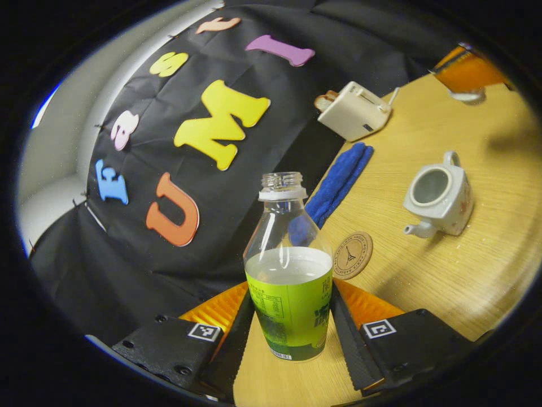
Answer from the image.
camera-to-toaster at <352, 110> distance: 14.9 in
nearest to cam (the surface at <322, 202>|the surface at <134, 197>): The surface at <322, 202>
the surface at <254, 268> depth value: 4.0 in
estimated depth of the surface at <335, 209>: 16.0 in
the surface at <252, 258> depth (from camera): 4.2 in
